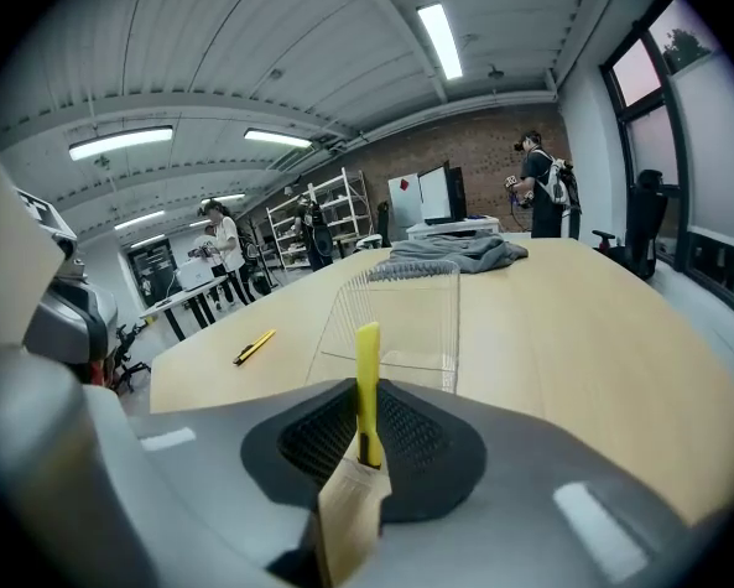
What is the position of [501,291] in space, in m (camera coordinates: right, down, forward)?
(0.257, -0.004, 0.310)

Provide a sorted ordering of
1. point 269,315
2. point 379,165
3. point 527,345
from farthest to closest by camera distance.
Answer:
point 379,165 > point 269,315 > point 527,345

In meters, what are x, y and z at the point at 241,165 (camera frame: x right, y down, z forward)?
(-2.842, -2.883, 3.283)

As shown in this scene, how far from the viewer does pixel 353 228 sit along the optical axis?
432.1 centimetres

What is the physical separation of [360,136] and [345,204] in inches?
61.89

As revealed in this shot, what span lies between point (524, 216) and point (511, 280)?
3.526m

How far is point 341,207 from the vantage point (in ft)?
14.184

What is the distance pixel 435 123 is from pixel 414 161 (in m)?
0.847

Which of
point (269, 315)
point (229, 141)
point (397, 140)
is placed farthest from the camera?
point (397, 140)

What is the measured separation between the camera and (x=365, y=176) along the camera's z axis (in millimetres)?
3825

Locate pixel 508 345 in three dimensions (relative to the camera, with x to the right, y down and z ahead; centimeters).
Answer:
(17.5, 6.6, 19.5)

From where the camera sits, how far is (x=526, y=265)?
0.385 metres

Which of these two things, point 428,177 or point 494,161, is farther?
point 494,161

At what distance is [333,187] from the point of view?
158.23 inches

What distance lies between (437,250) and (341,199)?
144.53 inches

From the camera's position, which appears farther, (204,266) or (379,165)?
(379,165)

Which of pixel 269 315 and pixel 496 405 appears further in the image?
pixel 269 315

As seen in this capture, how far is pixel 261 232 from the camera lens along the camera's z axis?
221.76 inches

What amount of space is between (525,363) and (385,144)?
4.458 metres

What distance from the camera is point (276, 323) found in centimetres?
40.1

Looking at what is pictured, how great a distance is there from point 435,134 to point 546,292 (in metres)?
3.955

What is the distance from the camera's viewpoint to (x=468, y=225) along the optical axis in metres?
1.441

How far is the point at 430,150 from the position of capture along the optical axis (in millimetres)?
2905
